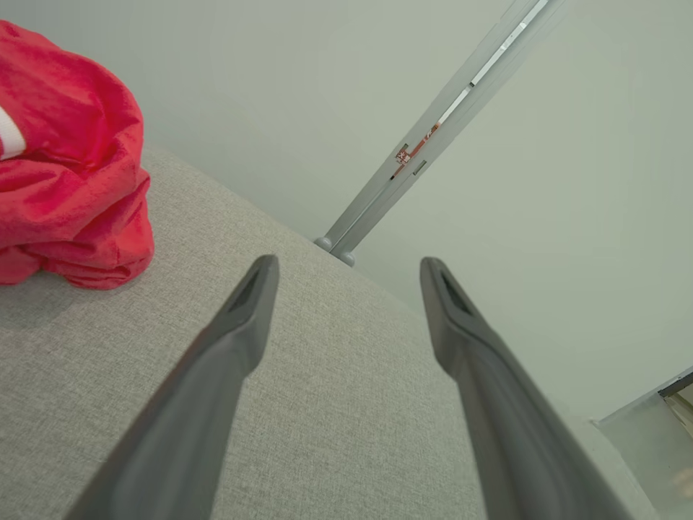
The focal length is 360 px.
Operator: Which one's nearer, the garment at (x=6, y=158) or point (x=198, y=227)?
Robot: garment at (x=6, y=158)
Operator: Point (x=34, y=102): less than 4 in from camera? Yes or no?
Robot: no
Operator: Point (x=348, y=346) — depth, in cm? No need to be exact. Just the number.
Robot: 34
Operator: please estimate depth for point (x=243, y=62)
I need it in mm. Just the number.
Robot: 602
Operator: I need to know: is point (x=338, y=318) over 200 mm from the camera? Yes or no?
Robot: yes
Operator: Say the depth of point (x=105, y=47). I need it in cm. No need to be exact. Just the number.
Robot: 59
